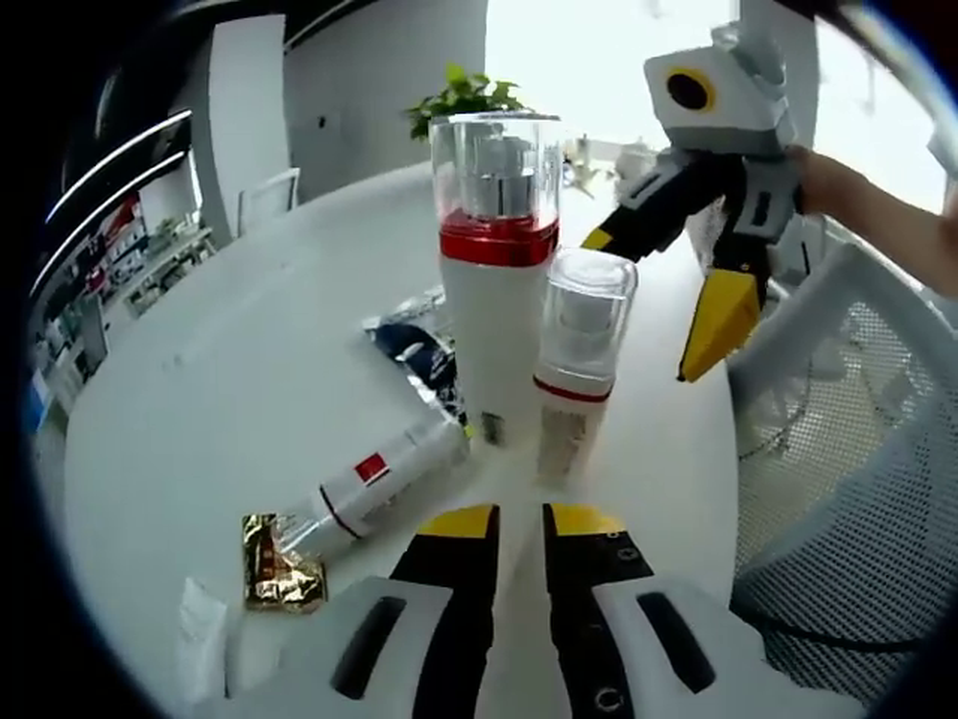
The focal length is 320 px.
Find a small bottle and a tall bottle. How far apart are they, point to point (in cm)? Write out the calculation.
Small bottle: pixel (590, 292), depth ~ 8.3 cm
Tall bottle: pixel (497, 161), depth ~ 7.8 cm
Offset in the image plane ~ 4.7 cm
Depth offset = 8.3 - 7.8 = 0.5 cm
Straight-line distance = sqrt(offset in the image plane**2 + depth offset**2) = sqrt(4.7**2 + 0.5**2) = 4.7 cm
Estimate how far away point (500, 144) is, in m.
0.074
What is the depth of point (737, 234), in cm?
9.8
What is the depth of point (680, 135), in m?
0.125
